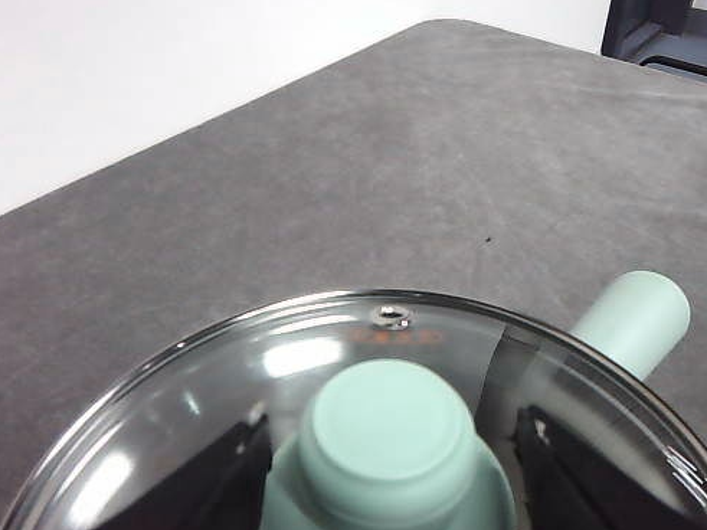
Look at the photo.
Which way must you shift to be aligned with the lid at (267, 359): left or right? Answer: left
